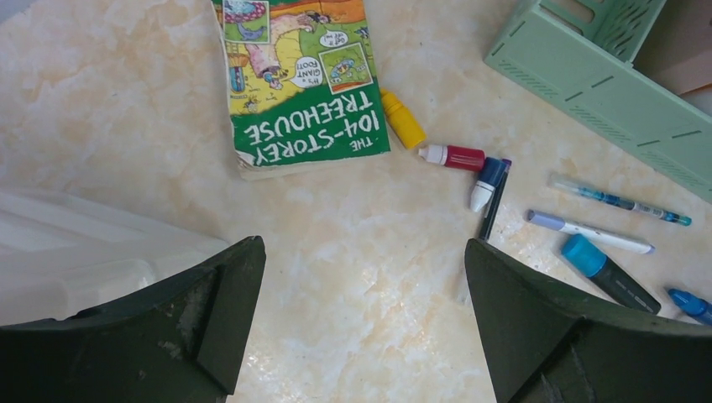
Sliding the blue cap at pixel [582, 253] straight sideways in the image until it meets the green book, which direction would it travel: left or right?
[A] right [B] left
B
A lid slides in horizontally and hides the blue cap at pixel [582, 253] only after hiding the green book. From which side of the image does it enter: right or left?
[A] left [B] right
A
